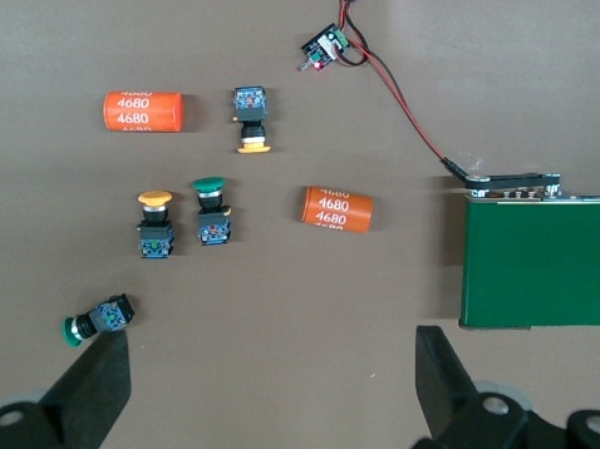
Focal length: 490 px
1. how far away is the yellow cap at <150, 198> from the camera in this shot
Give it in inches. Number only.
22.8
2. Looking at the picture, what's the actual width of the orange cylinder at <142, 112> (inches)? Number only.
1.8
3. Please tell me the depth of the orange cylinder at <142, 112> as seen from the camera. Give it in inches. Number only.
21.7
4. Give me a length estimate for the orange cylinder at <142, 112>. Give it in inches. Number only.
3.5
